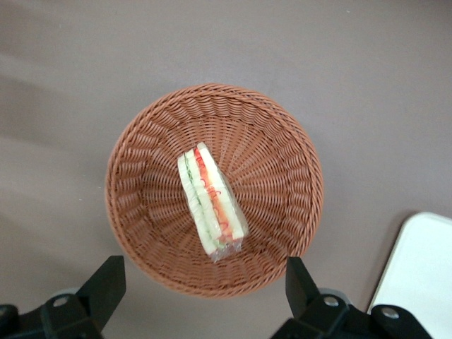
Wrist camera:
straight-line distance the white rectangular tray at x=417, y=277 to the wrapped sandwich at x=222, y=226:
356 mm
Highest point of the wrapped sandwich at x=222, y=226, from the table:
128 mm
